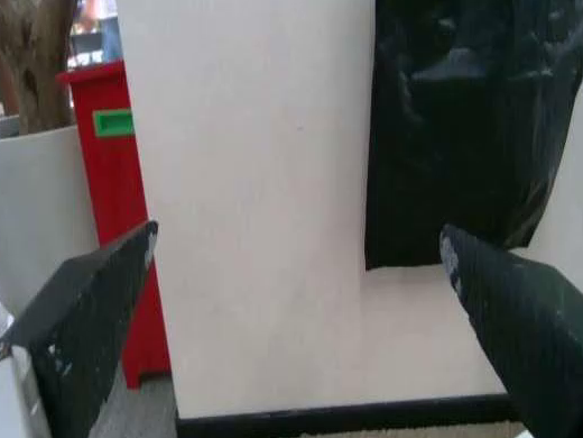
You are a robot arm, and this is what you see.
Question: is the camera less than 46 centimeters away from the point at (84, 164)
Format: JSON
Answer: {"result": false}

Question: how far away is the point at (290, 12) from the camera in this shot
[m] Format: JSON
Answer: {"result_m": 0.561}

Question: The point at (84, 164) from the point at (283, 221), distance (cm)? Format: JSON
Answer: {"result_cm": 49.7}

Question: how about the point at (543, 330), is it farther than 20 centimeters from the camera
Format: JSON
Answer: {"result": false}

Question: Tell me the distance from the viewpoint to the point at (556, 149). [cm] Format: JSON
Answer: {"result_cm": 59.3}

